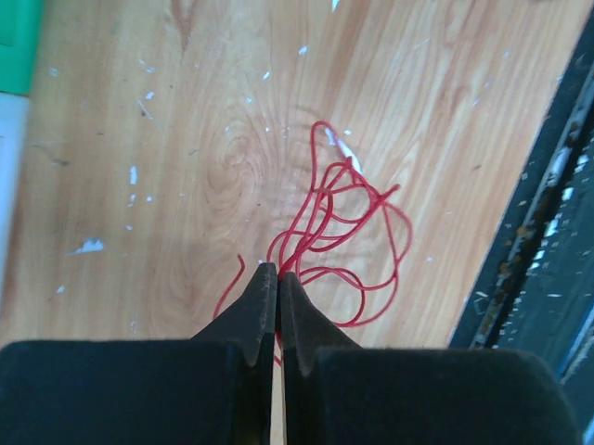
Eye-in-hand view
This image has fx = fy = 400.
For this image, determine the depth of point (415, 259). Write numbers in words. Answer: Twenty-four centimetres.
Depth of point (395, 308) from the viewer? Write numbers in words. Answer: Twenty-five centimetres.
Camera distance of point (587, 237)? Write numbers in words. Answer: Twenty-seven centimetres.
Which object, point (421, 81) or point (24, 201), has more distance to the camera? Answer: Point (421, 81).
